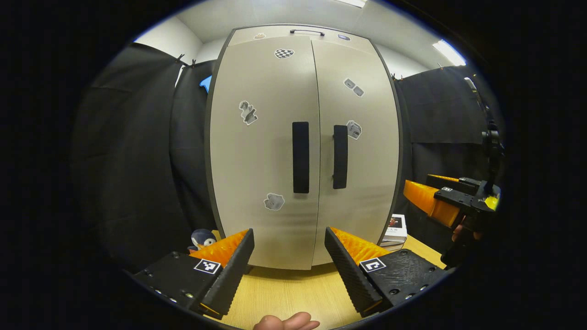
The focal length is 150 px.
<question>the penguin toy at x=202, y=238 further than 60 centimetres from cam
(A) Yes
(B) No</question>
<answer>B</answer>
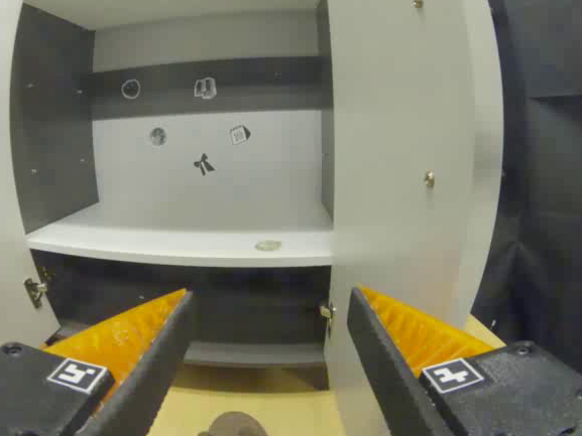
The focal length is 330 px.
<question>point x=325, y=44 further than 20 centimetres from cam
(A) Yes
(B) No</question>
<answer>A</answer>
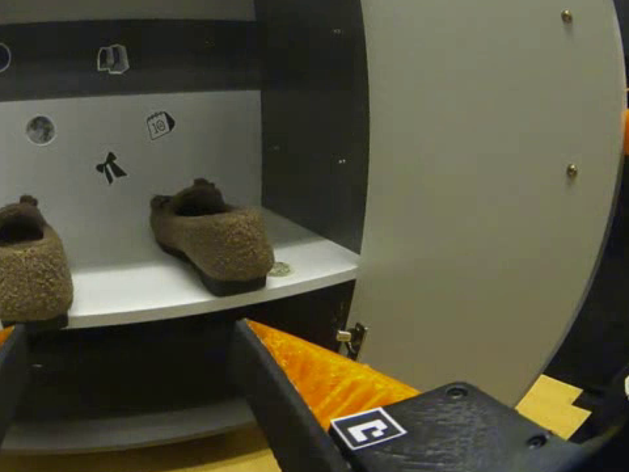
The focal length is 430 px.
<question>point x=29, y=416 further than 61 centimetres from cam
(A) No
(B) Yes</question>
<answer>A</answer>
